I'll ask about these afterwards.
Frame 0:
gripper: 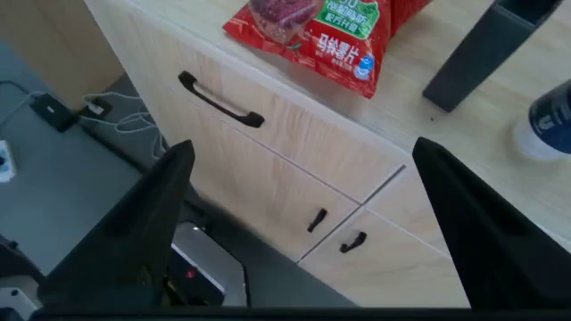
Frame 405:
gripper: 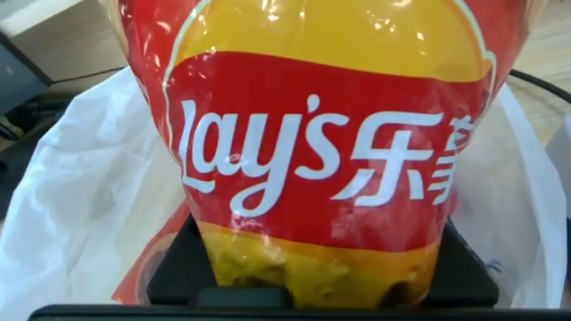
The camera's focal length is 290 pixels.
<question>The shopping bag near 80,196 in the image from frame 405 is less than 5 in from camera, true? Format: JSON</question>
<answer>{"estimate": false}</answer>
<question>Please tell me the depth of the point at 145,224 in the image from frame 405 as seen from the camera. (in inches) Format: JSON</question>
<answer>{"estimate_in": 9.6}</answer>
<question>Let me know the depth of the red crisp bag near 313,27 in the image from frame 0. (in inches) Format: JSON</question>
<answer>{"estimate_in": 9.7}</answer>
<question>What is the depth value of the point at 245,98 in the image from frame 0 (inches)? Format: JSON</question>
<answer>{"estimate_in": 13.8}</answer>
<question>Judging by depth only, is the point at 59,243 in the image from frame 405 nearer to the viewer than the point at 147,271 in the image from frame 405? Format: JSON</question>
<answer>{"estimate": false}</answer>
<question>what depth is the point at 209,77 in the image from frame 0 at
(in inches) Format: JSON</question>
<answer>{"estimate_in": 14.3}</answer>
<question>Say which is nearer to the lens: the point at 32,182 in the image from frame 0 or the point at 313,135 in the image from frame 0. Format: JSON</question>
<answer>{"estimate": "point at 313,135 in the image from frame 0"}</answer>
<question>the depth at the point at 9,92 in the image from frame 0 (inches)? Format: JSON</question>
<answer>{"estimate_in": 68.7}</answer>
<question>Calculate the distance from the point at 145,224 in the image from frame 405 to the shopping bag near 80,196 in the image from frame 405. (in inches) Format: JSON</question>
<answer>{"estimate_in": 2.9}</answer>
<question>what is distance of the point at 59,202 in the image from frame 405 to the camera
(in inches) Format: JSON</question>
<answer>{"estimate_in": 6.4}</answer>
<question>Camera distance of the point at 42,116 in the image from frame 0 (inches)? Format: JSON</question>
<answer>{"estimate_in": 65.9}</answer>
